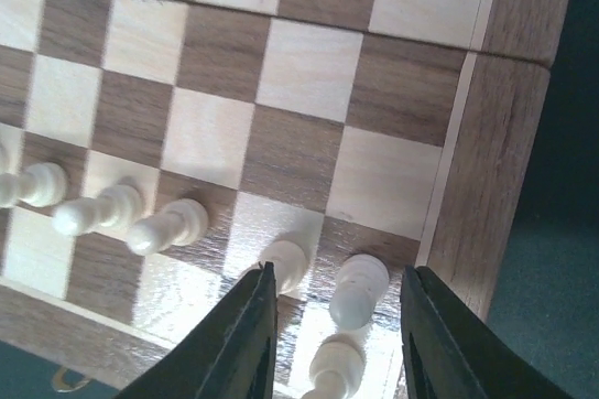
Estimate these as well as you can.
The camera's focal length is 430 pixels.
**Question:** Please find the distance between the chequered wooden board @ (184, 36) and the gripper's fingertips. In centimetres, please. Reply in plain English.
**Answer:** The distance from the fingertips to the chequered wooden board @ (184, 36) is 10.0cm.

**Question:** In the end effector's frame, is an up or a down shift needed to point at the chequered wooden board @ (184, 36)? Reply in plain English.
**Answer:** For pointing at the chequered wooden board @ (184, 36), the required vertical shift in the gripper frame is up.

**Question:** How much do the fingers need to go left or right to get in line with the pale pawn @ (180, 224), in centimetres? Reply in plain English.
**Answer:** Compared with the fingertips, the pale pawn @ (180, 224) sits off to the side by 5.0cm to the left.

